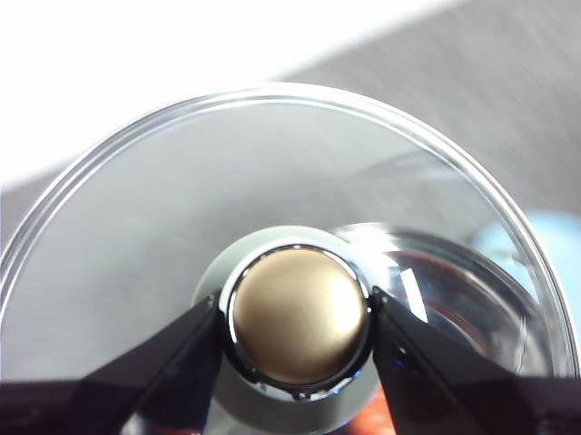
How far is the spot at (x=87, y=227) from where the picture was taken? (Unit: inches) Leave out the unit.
24.5
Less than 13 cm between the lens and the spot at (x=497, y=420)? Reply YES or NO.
YES
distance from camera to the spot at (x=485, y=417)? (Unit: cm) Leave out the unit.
6.4
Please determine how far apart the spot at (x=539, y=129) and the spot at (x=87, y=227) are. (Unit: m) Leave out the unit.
0.700
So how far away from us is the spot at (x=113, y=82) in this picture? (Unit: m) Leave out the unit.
0.637
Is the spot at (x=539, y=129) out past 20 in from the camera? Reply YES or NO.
YES
